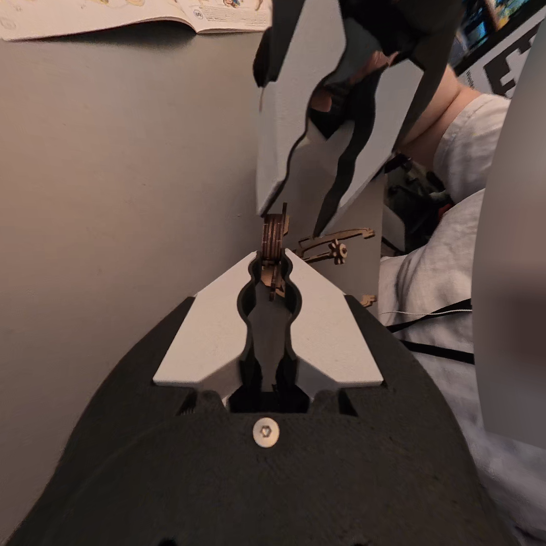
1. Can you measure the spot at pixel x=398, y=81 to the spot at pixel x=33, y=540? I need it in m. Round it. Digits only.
0.20
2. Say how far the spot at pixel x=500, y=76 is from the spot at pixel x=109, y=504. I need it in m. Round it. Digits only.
0.90
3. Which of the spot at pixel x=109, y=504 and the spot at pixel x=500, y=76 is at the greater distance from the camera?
spot at pixel x=500, y=76
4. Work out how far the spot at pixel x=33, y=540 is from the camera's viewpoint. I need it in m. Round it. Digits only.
0.04
